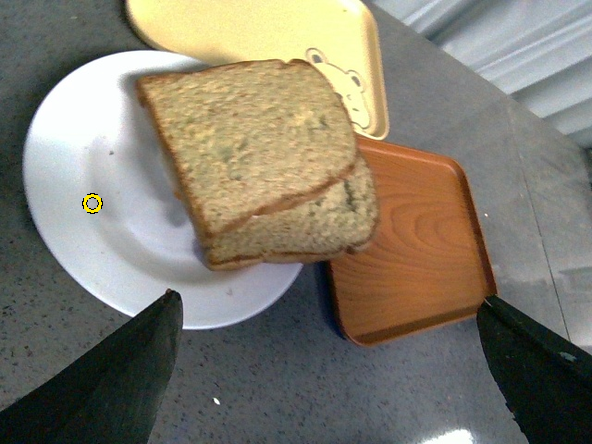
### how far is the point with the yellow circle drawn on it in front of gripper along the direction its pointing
12.1cm

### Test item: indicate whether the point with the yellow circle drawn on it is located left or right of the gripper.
Left

